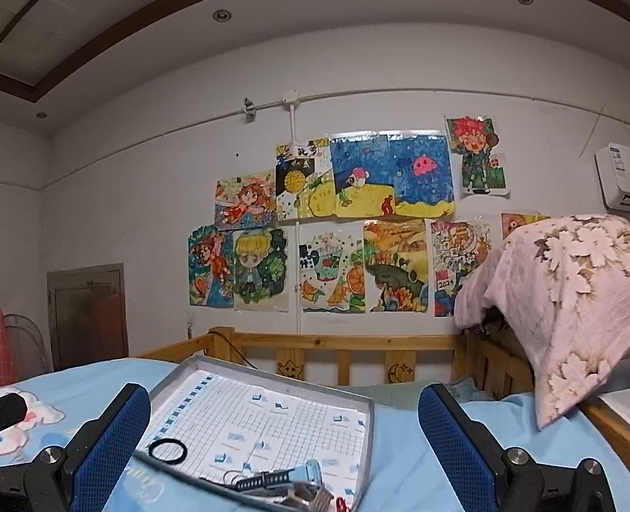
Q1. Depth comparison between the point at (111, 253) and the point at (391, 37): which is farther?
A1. Measured from the camera, the farther of the point at (111, 253) and the point at (391, 37) is the point at (111, 253).

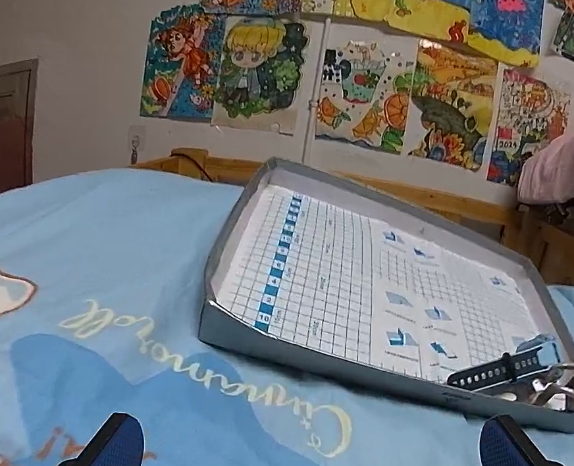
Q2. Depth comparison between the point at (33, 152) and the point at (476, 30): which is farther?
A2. Measured from the camera, the farther of the point at (33, 152) and the point at (476, 30) is the point at (33, 152).

